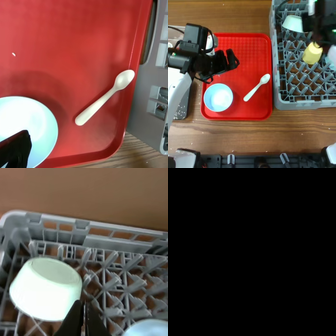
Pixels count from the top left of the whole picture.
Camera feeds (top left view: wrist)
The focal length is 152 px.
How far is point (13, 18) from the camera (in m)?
0.216
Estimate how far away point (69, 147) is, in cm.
30.1
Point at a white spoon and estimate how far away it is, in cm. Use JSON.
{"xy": [104, 97], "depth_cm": 30.4}
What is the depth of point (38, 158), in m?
0.230
